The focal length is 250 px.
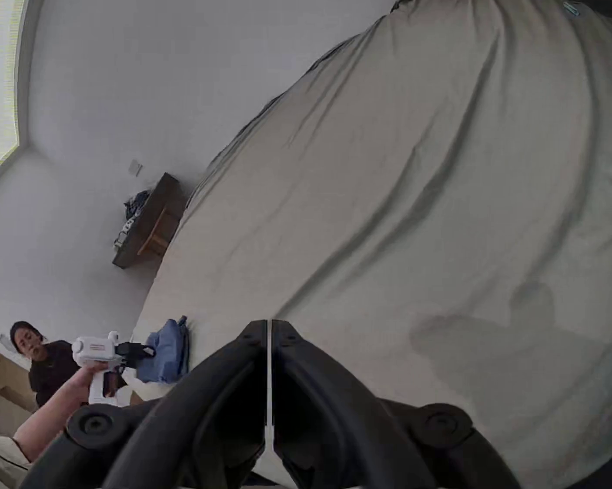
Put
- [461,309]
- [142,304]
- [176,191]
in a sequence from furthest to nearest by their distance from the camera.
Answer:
[142,304], [176,191], [461,309]

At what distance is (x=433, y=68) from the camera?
0.413 m

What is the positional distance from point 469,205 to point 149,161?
207.3 cm

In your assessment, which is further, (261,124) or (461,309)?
(261,124)

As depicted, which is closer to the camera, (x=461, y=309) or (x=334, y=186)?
(x=461, y=309)

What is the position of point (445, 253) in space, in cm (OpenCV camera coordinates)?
(16.6, 1.3, 26.8)

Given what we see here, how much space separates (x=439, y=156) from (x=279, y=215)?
36.5 centimetres

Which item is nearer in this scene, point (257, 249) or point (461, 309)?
point (461, 309)

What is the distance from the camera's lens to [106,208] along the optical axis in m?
1.928

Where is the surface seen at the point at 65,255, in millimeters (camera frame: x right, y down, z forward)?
(-2208, 171, 1556)

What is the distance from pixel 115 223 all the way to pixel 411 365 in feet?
8.863

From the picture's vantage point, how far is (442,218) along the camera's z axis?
289 mm

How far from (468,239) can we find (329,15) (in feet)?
4.042

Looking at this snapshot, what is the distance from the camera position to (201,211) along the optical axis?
1102mm

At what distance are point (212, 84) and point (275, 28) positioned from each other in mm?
501

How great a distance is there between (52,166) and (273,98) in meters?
2.386

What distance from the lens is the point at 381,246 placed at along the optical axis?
337 millimetres

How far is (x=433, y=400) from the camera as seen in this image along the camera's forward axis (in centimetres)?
19.8

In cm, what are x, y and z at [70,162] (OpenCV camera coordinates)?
(-226.7, -76.4, 155.1)

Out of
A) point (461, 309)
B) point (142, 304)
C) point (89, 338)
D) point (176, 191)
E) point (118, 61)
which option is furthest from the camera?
point (142, 304)

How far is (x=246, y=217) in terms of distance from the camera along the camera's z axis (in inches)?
27.24

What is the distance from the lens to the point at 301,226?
0.489 m

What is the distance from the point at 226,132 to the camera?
4.705ft
